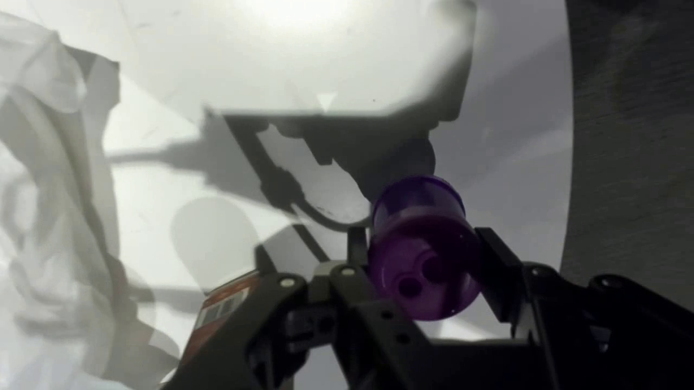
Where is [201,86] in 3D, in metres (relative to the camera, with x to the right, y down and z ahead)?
(-0.075, -0.057, 0.203)

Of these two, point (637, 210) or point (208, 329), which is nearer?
point (208, 329)

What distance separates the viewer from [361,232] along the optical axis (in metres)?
0.156

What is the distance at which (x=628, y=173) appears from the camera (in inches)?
39.42

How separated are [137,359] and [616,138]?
108.8 cm

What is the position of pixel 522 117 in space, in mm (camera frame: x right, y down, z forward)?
(98, -45, 223)

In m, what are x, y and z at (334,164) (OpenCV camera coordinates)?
(-0.008, -0.018, 0.223)

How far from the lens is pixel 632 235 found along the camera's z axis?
3.487 ft

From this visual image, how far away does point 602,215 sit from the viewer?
3.398 feet

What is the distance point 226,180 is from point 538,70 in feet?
0.592

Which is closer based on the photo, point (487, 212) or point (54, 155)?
point (54, 155)

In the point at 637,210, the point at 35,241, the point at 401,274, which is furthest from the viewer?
the point at 637,210

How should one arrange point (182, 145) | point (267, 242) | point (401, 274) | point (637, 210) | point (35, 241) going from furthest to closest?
point (637, 210), point (267, 242), point (182, 145), point (35, 241), point (401, 274)

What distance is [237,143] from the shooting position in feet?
0.705

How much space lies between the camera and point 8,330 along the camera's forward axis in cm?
20.5

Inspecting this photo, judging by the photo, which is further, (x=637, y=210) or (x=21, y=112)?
(x=637, y=210)

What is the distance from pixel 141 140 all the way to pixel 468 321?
0.753ft

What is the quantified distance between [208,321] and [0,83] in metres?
0.131

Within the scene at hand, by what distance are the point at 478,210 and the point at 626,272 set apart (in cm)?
111.8

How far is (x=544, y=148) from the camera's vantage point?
23.1 cm

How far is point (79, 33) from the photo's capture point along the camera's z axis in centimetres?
19.0

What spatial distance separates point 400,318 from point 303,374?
0.206 m

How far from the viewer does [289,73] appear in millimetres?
204
